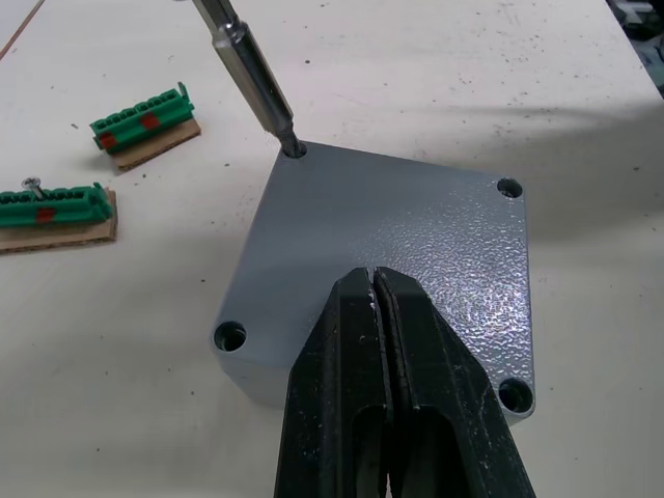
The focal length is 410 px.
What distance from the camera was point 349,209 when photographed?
0.374ft

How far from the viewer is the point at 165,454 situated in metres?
0.131

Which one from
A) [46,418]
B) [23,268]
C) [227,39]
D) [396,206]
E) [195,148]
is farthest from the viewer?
[195,148]

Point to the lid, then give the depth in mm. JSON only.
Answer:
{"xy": [400, 258], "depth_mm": 107}

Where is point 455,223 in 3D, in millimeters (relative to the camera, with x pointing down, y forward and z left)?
(-7, 113, -34)

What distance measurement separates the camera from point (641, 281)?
17.2 centimetres

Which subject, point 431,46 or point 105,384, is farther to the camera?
point 431,46

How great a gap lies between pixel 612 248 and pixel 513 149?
0.067 meters

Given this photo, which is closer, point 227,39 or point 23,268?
point 227,39

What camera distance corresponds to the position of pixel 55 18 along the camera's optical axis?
265 mm

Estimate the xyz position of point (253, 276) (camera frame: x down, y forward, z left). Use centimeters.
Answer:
(0.7, 10.2, 2.0)

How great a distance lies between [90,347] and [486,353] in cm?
14.0

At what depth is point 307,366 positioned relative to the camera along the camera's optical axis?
0.226ft

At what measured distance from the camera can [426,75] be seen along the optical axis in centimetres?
24.0

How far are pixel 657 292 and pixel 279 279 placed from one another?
166 mm

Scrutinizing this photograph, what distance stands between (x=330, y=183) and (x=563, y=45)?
0.772ft

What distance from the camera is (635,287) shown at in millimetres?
170

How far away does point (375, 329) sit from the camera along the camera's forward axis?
7.1 centimetres
